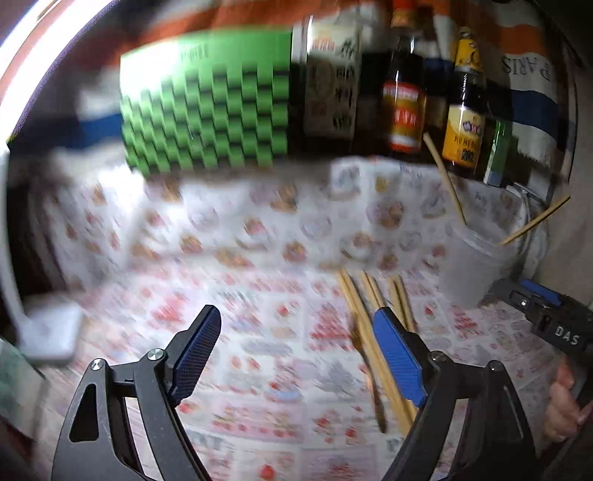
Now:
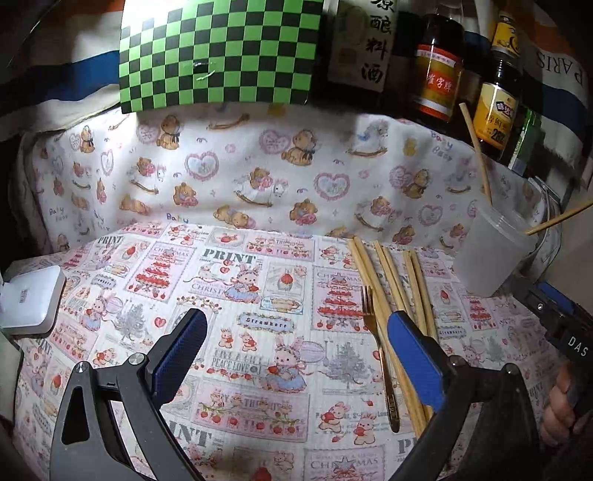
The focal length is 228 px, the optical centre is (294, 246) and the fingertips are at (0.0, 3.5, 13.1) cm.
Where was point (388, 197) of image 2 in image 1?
[367, 231]
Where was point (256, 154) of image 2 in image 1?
[248, 206]
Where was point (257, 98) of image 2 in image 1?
[244, 162]
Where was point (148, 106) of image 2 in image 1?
[154, 170]
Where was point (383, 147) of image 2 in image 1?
[356, 188]
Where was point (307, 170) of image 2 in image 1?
[294, 217]
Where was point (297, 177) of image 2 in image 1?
[286, 223]
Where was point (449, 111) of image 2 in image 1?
[418, 143]
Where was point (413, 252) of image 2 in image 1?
[396, 277]
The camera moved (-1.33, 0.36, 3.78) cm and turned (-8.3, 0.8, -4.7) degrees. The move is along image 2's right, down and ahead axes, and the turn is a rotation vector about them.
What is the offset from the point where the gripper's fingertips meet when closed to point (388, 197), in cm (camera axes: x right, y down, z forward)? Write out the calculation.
In image 1: (367, 231)
Lens distortion: too large to triangulate
Estimated depth ≈ 23.2 cm
Right of the camera ≈ 10.3 cm
Down from the camera ≈ -5.4 cm
Offset = (right, down, depth) - fingertips = (10.3, -5.4, 23.2) - (0.0, 3.5, 13.1) = (10.3, -8.9, 10.1) cm
Between the fingers? no
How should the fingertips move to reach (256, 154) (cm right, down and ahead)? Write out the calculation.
In image 1: (248, 206)
Lens distortion: too large to triangulate
Estimated depth ≈ 20.3 cm
Right of the camera ≈ -3.7 cm
Down from the camera ≈ -8.9 cm
Offset = (right, down, depth) - fingertips = (-3.7, -8.9, 20.3) - (0.0, 3.5, 13.1) = (-3.7, -12.4, 7.2) cm
Between the fingers? no
